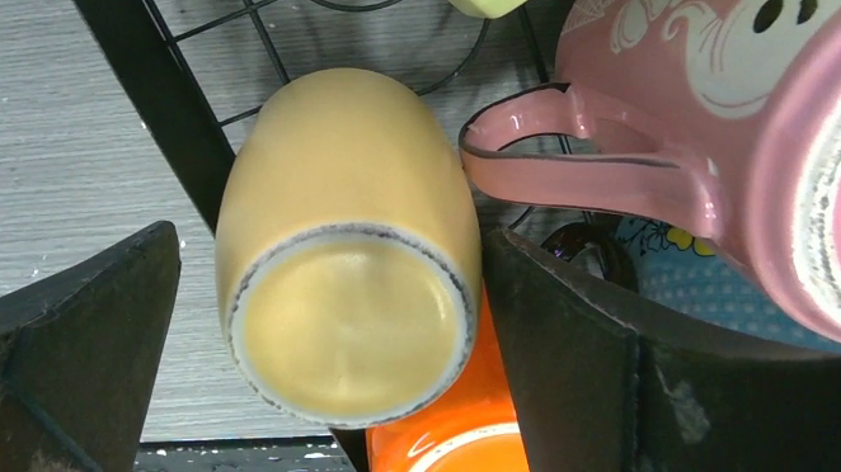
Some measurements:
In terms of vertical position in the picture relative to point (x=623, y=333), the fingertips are further up.
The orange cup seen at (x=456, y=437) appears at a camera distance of 0.158 m.
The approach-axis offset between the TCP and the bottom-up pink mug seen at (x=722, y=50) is 0.009 m.
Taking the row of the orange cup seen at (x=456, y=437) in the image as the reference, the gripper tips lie above it.
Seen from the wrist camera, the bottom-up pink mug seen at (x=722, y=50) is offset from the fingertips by 0.082 m right.
